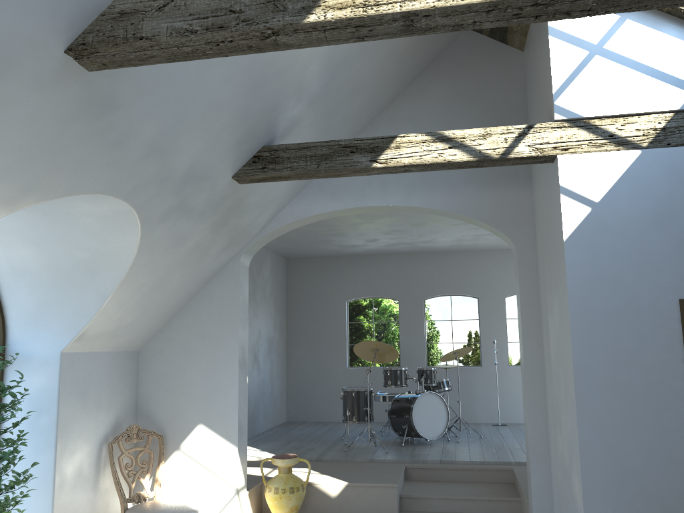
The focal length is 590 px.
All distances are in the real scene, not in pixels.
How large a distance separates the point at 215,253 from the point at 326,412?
19.4 ft

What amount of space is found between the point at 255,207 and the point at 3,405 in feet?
7.93

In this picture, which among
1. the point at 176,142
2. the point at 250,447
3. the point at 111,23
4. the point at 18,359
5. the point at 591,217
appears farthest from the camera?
the point at 250,447

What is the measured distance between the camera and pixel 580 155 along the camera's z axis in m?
4.01

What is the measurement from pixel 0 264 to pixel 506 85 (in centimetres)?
454

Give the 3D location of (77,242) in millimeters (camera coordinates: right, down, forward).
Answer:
(-1904, -104, 4269)

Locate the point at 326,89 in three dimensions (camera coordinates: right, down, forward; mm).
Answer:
(-115, -1277, 4521)

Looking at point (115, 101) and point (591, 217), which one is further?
point (591, 217)

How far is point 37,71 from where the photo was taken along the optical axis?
2.54 m

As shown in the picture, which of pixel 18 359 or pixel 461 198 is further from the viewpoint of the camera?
pixel 461 198

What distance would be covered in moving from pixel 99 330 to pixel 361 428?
223 inches

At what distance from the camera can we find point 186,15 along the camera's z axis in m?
2.46

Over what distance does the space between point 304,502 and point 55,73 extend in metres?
4.78

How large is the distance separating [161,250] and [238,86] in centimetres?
153

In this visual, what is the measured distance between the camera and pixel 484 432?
8.89 meters

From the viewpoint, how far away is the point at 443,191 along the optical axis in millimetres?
5436

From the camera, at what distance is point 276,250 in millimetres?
10086

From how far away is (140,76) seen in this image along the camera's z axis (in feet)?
9.84

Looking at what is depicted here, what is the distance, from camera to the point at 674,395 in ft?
12.1

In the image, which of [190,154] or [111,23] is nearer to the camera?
[111,23]

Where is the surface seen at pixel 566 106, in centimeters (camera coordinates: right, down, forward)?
(155, -103, 407)

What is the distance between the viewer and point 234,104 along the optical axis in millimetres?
3787

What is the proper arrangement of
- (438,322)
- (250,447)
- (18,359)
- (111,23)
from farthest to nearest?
(438,322) > (250,447) > (18,359) > (111,23)
